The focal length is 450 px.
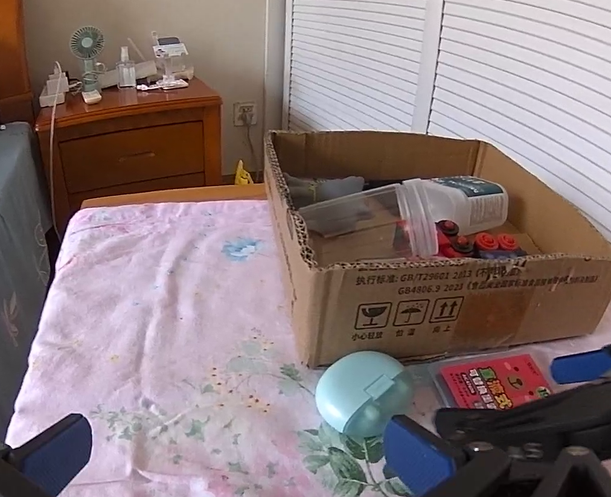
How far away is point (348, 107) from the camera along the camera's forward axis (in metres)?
1.187

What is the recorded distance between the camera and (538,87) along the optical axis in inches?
23.94

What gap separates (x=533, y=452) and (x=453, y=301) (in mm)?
123

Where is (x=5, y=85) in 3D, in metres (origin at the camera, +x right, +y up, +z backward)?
(-0.790, 0.483, -0.977)

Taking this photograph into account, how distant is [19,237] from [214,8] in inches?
39.97

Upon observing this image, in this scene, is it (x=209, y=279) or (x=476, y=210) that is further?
(x=476, y=210)

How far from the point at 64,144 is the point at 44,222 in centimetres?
20.1

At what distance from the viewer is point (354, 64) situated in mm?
1114

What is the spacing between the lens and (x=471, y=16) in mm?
691

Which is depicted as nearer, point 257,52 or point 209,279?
point 209,279

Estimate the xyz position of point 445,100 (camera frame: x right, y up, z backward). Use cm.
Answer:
(27.3, 28.7, -80.7)

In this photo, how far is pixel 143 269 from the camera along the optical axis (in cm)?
34.5

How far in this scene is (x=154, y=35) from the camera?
1.280 metres

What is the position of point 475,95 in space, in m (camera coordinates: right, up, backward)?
(0.308, 0.279, -0.735)

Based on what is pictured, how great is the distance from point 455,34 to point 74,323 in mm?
783

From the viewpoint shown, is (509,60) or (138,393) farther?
(509,60)

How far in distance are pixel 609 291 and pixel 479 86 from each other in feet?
1.772

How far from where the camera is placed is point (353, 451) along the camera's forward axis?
222mm

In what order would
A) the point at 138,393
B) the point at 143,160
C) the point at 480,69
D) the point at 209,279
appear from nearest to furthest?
the point at 138,393 < the point at 209,279 < the point at 480,69 < the point at 143,160

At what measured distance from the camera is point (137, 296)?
1.033 feet

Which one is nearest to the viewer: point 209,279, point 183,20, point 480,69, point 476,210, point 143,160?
point 209,279

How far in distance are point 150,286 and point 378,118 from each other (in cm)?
86.4

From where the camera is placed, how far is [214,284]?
0.336m
